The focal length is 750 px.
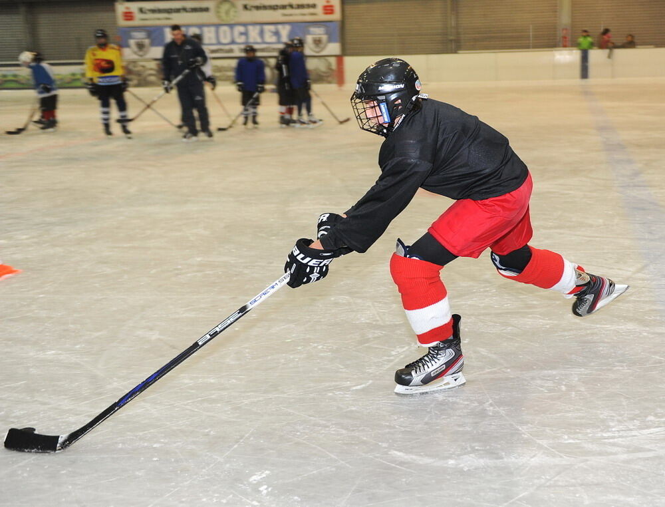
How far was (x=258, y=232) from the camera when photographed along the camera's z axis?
4.64 m

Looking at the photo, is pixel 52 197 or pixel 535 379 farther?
pixel 52 197

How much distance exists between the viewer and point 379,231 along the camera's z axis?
87.2 inches

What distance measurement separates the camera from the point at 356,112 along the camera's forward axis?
2.29 meters

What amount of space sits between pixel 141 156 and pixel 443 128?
20.3ft

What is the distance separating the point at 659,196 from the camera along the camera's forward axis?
5.23 meters

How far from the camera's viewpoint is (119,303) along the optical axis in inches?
135

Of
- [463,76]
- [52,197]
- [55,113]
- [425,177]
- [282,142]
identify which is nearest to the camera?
[425,177]

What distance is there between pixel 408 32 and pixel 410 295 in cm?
1864

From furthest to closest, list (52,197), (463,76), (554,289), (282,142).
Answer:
(463,76), (282,142), (52,197), (554,289)

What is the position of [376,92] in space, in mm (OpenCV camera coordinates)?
(126, -464, 2166)

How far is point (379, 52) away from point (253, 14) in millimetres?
3421

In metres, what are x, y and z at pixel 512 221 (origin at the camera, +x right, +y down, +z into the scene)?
(0.57, -0.10, 2.37)

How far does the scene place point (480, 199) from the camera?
7.62 ft

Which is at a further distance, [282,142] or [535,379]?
[282,142]

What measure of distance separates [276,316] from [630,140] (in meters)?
5.76

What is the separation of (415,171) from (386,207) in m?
0.13

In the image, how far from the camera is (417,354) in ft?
9.05

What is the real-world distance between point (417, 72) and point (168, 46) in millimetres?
9724

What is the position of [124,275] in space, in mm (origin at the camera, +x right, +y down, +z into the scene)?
(-1069, 111, 3857)

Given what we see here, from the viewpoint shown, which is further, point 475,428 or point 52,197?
point 52,197

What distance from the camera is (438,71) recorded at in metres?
18.1

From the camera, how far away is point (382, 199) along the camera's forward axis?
217 centimetres
